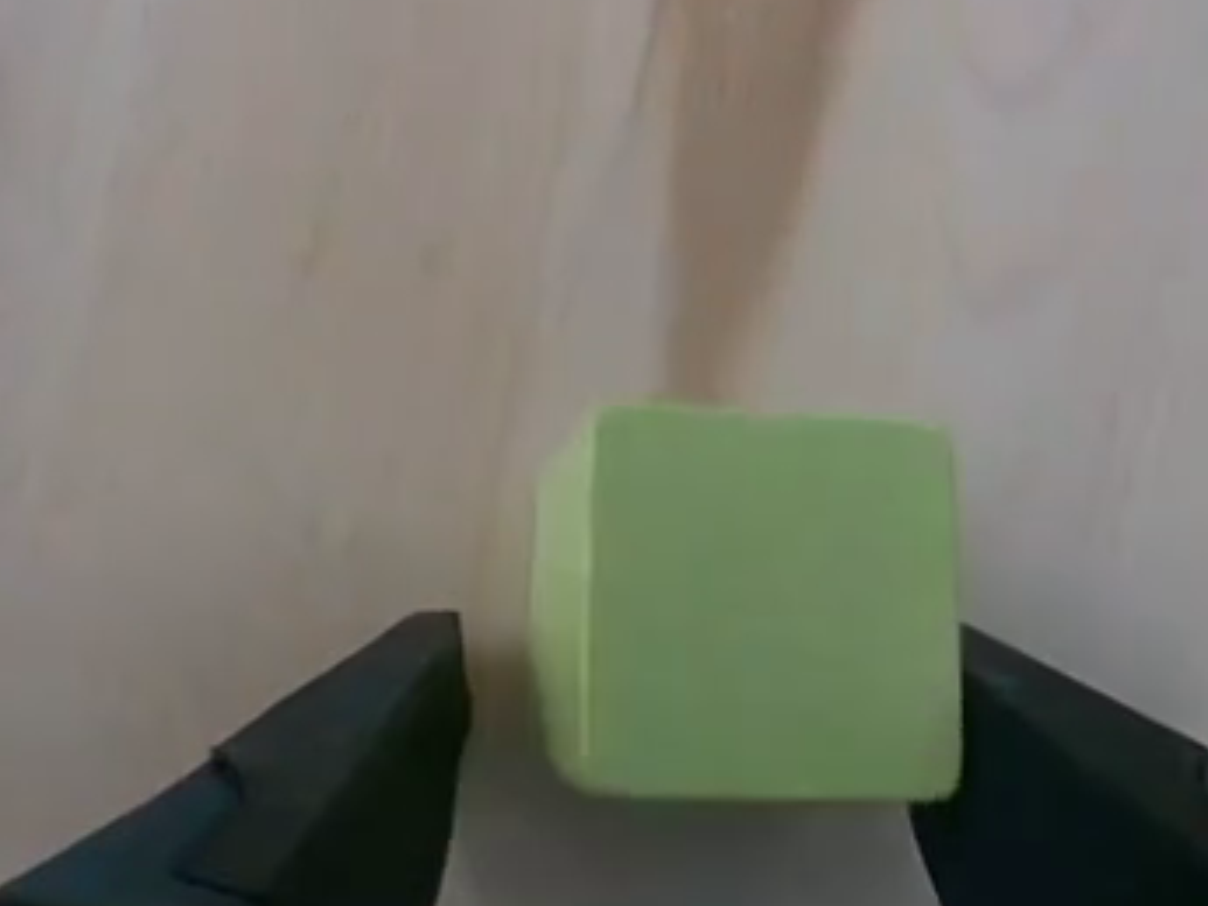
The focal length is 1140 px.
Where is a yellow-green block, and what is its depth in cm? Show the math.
Pixel: (751, 603)
Edges: (744, 800), (749, 415)
Size in pixels = sqrt((749 - 744)^2 + (800 - 415)^2) = 385 px
Actual size ≈ 2.9 cm
Depth = focal length * actual size / size in pixels = 1140 * 2.9 / 385 = 8.6 cm
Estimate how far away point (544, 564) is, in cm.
10.7
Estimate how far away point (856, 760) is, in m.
0.084
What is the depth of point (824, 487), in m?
0.087
